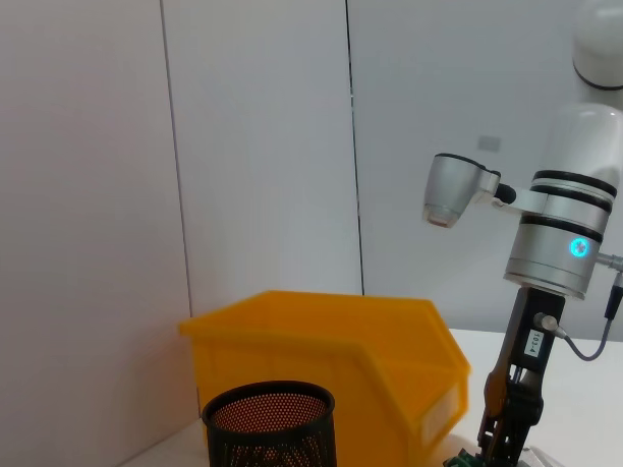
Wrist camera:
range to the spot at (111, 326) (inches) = 21
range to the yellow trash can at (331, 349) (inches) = 18
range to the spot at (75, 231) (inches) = 20
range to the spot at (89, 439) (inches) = 20
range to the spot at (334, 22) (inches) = 35
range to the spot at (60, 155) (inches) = 19
